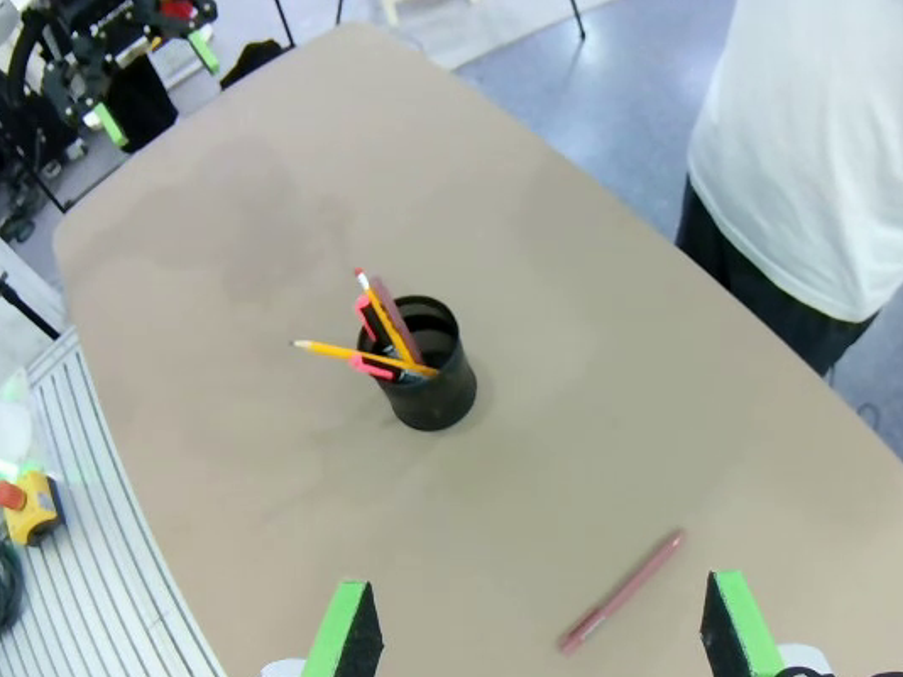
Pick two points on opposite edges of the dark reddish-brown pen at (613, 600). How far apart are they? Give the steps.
Physical span ≈ 13.7 cm
Edges: (562, 650), (683, 534)
Span in the image = √((683 − 562)² + (650 − 534)²) = 168 px
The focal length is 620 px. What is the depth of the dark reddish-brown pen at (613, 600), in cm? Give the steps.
Distance = focal length × physical span ÷ span in the image = 620 × 13.7 ÷ 168 = 50.6 cm
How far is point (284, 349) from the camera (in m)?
0.593
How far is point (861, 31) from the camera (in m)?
0.391
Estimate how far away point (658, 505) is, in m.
0.511
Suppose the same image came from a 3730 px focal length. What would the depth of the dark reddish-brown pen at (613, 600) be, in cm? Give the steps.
Distance = focal length × physical span ÷ span in the image = 3730 × 13.7 ÷ 168 = 304.2 cm
